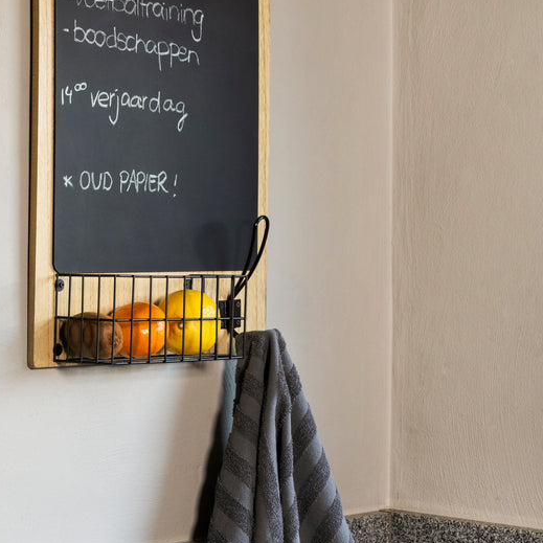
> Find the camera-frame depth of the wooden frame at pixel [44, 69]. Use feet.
The depth is 5.2 ft.
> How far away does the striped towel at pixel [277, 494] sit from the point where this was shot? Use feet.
About 5.4 ft.
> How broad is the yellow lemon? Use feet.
I'd estimate 0.2 ft.
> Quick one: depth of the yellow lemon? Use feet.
5.3 ft or so.
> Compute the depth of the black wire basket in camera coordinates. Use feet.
Maybe 5.3 ft.
